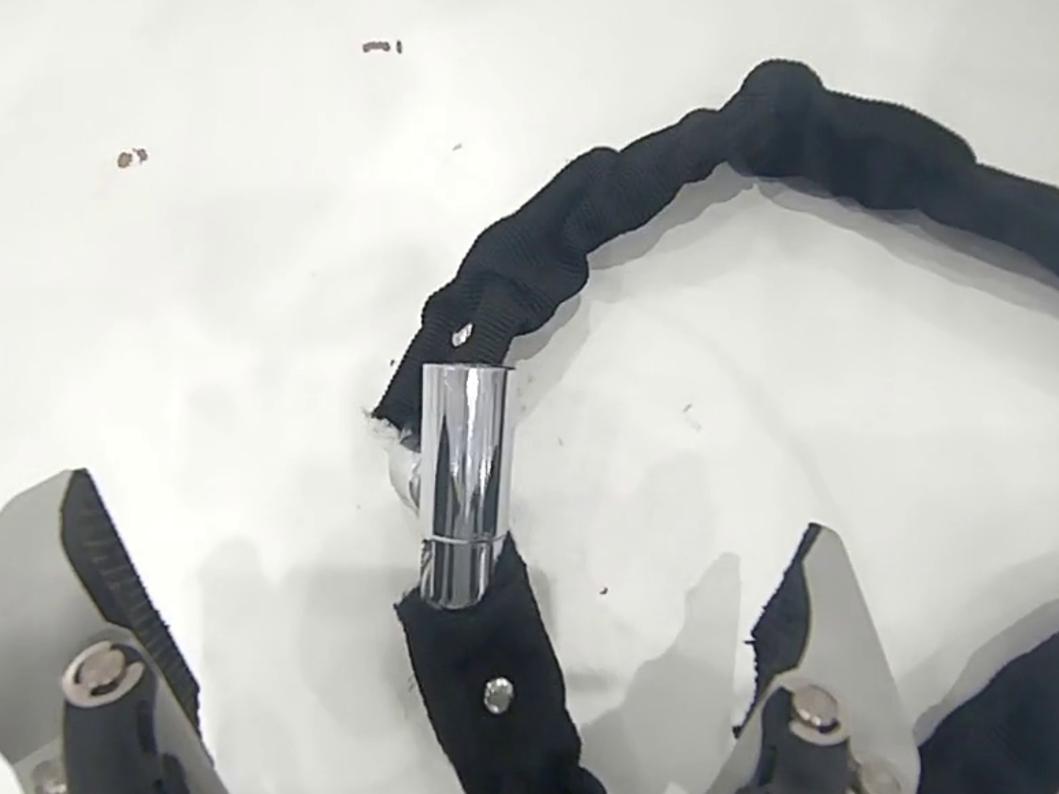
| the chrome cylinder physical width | 18 mm. |
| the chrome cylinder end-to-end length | 48 mm. |
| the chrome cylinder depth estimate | 127 mm. |
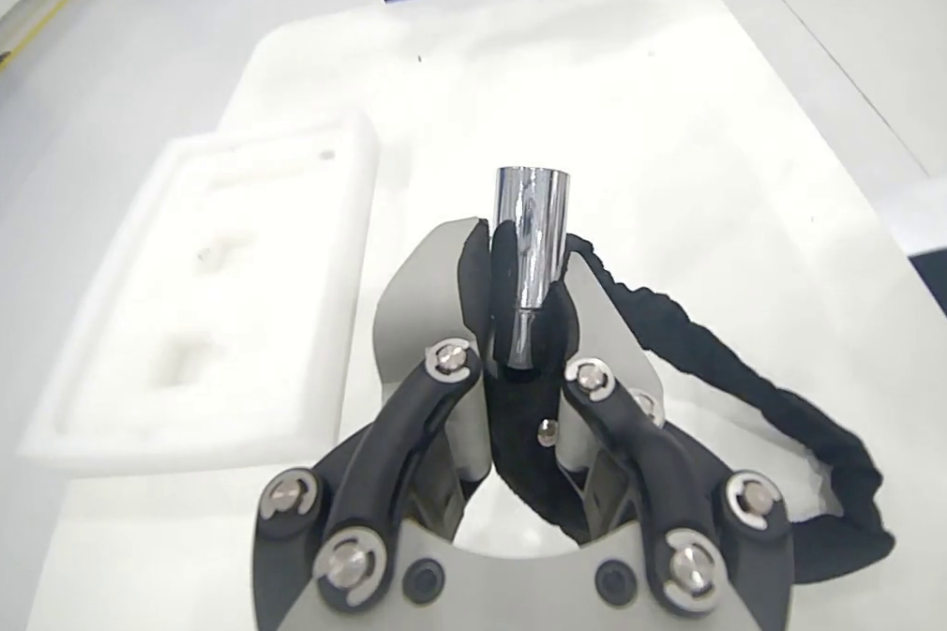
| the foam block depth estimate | 310 mm. |
